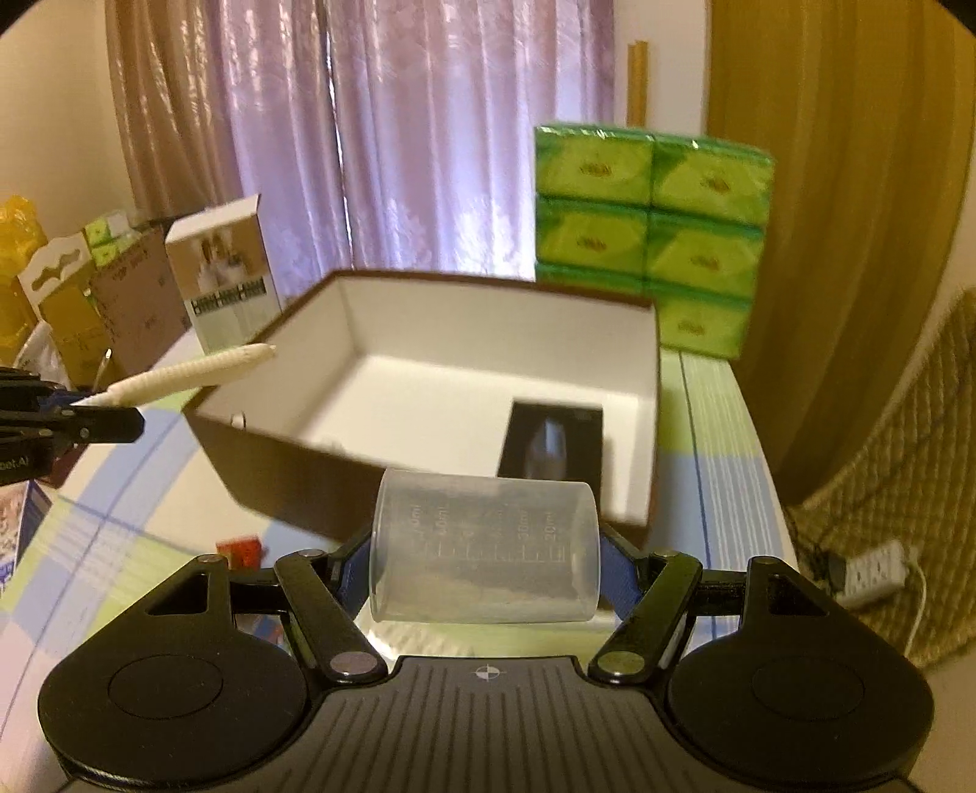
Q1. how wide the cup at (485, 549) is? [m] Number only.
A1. 0.042

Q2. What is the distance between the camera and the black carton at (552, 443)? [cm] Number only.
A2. 35.9

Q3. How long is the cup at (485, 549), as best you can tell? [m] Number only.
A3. 0.064

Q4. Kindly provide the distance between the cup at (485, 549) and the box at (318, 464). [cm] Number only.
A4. 18.3

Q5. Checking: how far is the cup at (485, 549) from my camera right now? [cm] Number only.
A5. 12.2

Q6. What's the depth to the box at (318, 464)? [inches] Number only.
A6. 10.7

